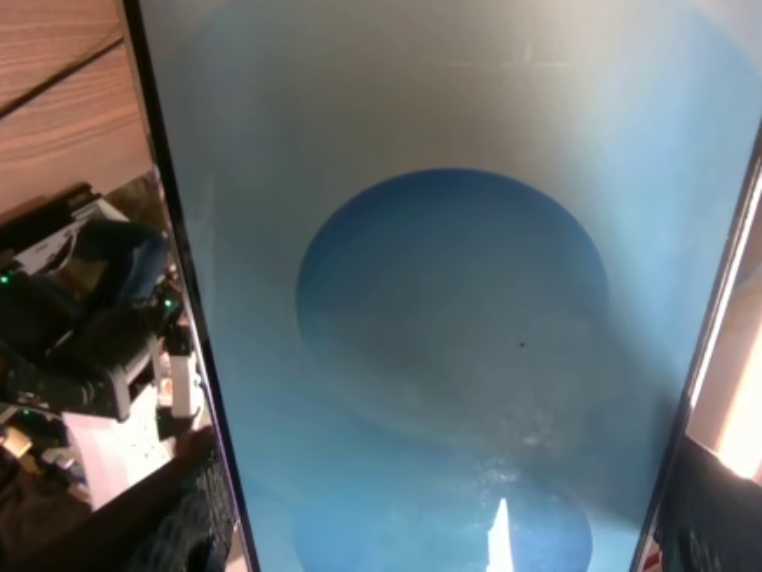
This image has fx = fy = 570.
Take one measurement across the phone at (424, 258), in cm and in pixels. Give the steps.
Actual span ≈ 6.9 cm
Opposite edges: (180, 258), (734, 258)
Span in pixels = 734 - 180 = 554 px
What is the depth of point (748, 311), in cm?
265.3
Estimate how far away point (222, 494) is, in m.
0.087
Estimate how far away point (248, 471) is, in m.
0.084
